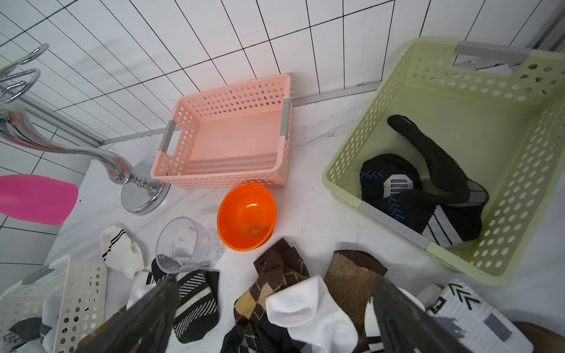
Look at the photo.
Does the green basket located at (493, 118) appear on the left or right relative to the tool tip?
(a) right (b) left
Answer:
(a) right
how much do we translate the arm in the plane perpendicular to the gripper's axis to target the plain white sock located at (303, 309)
(a) left: 37 millimetres, then up: 177 millimetres (b) left: 37 millimetres, then down: 177 millimetres (c) right: 37 millimetres, then up: 177 millimetres (d) right: 37 millimetres, then down: 177 millimetres
Answer:
(d) right: 37 millimetres, then down: 177 millimetres
How much do I need to move up or down, in my own frame, to center the gripper on the green basket?
(a) down: 24 millimetres (b) up: 24 millimetres
Answer:
(b) up: 24 millimetres
What depth does the camera see the green basket at?
(a) 599 millimetres (b) 91 millimetres (c) 171 millimetres (d) 320 millimetres
Answer:
(d) 320 millimetres
Question for the scene: gripper goes 610 millimetres ahead in its facing direction — is the orange bowl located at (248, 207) still beyond it?
(a) No (b) Yes
Answer:
(a) No
In the direction the gripper is pointing, how far off is the plain white sock located at (303, 309)?
(a) 241 millimetres (b) 99 millimetres (c) 63 millimetres (d) 154 millimetres
Answer:
(b) 99 millimetres
what sideways move puts the gripper in line with the orange bowl?
(a) right: 53 millimetres (b) left: 53 millimetres
Answer:
(b) left: 53 millimetres
